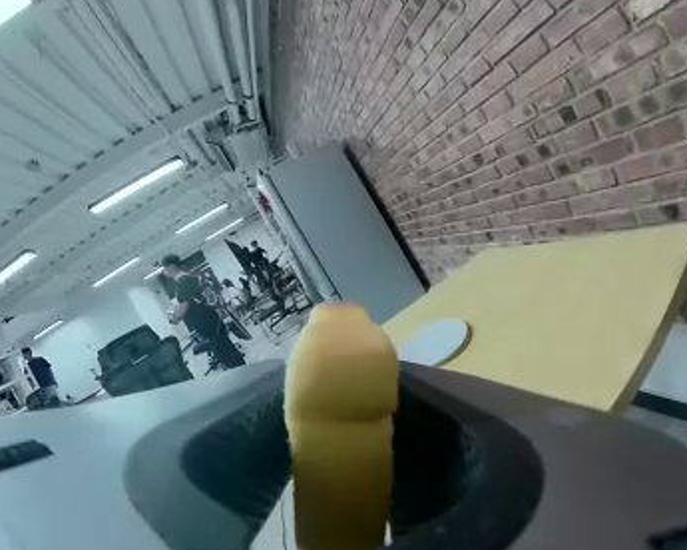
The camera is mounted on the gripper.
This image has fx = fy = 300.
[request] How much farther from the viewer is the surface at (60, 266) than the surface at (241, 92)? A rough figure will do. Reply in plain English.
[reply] 1.4 m more distance.
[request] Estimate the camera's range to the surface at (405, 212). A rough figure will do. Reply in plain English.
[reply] Roughly 1.7 m from the viewpoint.
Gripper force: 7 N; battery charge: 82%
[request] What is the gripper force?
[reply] 7 N
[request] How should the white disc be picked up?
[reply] Grip it gently by the rim.
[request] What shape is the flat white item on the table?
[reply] Round and flat.
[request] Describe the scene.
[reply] A wide, tilted view shows a large indoor workspace with a brick wall on the right and a white ceiling with strip lights. A yellow object is close to the camera at the gripper, with a pale yellow tabletop holding a flat white item just beyond. People and equipment are visible in the background on the left.
